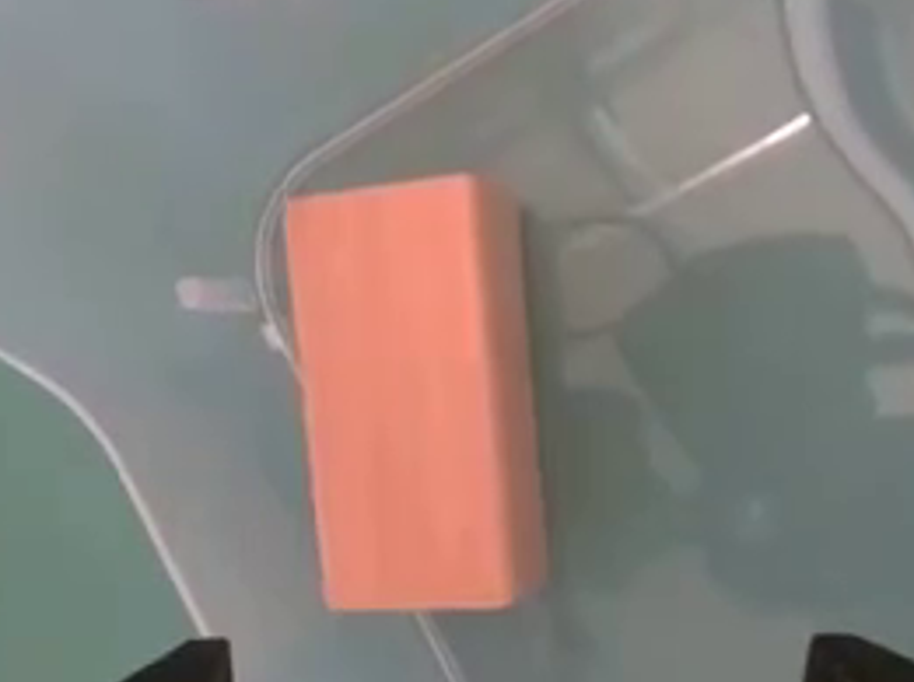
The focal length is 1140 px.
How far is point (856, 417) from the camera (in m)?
0.177
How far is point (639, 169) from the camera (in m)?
0.183
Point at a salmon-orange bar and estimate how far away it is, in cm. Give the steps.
Position in the image: (407, 393)
Endpoints: (399, 182), (433, 611)
Size in pixels = √((433 - 399)² + (611 - 182)²) = 430 px
True size ≈ 6.0 cm
Distance = focal length · true size / size in pixels = 1140 · 6.0 / 430 = 15.9 cm
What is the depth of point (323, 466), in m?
0.166
